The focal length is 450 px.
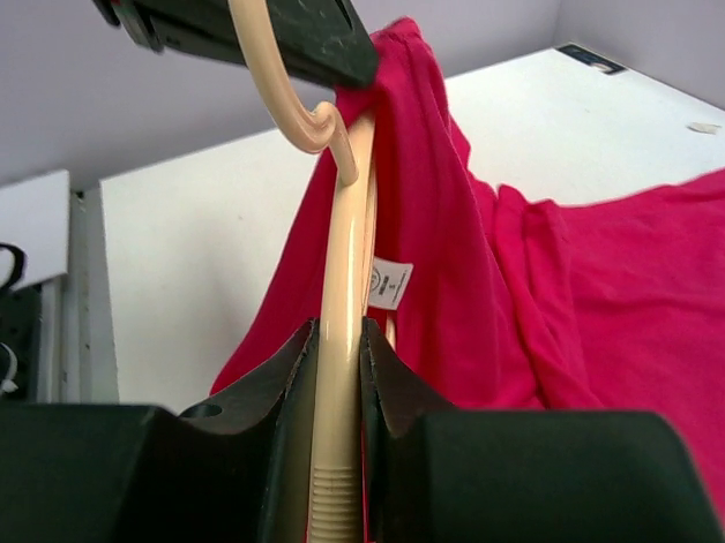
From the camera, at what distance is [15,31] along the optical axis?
0.447 metres

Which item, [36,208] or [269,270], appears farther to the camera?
[36,208]

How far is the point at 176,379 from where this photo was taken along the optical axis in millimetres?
337

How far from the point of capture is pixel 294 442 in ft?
0.274

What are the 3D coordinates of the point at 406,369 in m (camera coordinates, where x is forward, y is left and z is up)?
(0.101, -0.010, -0.022)

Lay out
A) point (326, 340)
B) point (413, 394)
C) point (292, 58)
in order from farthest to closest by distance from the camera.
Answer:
point (292, 58) → point (326, 340) → point (413, 394)

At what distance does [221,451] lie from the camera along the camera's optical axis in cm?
4.6

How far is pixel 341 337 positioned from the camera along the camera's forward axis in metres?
0.122

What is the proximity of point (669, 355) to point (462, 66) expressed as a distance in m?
0.544

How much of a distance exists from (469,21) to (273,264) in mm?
481

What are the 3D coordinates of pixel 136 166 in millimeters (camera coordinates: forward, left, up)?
(577, 289, 135)

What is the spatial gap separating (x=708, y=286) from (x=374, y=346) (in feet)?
1.051

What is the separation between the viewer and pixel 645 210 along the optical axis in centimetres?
41.4

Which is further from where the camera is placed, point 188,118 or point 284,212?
point 188,118

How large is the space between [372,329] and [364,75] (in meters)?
0.086

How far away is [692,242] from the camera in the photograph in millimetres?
371

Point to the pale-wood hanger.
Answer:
(339,344)

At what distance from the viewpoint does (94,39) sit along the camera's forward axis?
1.563 ft
